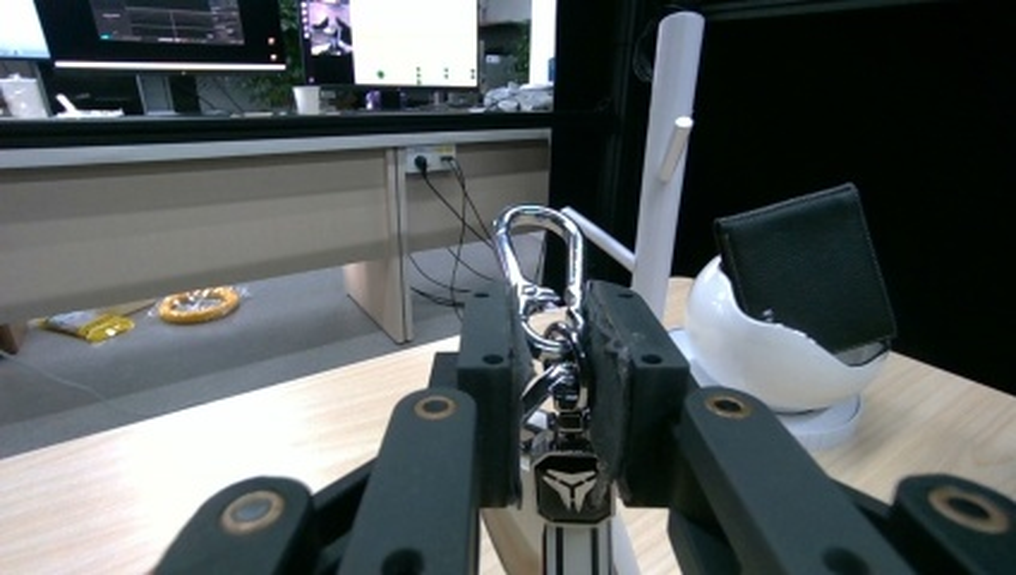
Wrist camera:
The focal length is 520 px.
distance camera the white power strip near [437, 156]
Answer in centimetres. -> 164.9 cm
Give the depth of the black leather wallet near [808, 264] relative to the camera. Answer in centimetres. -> 35.2 cm
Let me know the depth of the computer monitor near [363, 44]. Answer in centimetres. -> 175.4 cm
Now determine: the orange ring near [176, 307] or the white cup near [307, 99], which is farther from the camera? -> the orange ring
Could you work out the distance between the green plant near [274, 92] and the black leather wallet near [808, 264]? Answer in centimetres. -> 192.2 cm
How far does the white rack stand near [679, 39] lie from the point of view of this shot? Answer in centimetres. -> 24.1 cm
